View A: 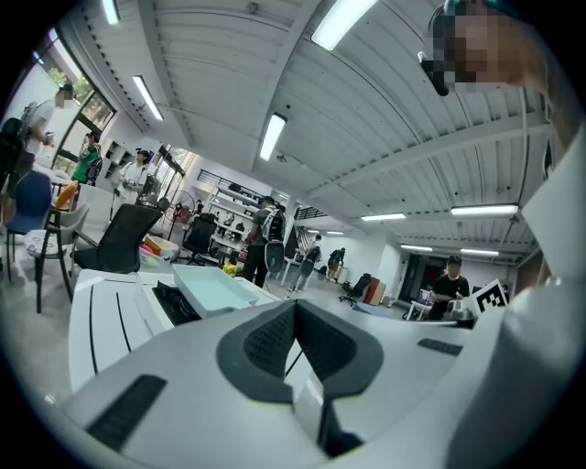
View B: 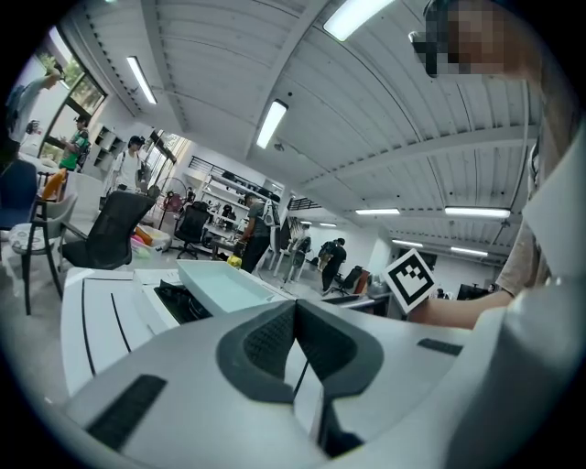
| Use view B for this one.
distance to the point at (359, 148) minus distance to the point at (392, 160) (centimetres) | 30 |
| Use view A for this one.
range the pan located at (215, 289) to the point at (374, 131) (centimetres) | 235 |
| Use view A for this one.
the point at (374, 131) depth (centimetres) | 149 |
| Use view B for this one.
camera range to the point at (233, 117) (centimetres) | 207 |
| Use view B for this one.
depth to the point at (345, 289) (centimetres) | 449 |
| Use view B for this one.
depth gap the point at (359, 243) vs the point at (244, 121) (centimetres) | 297 |
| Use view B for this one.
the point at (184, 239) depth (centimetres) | 211 |
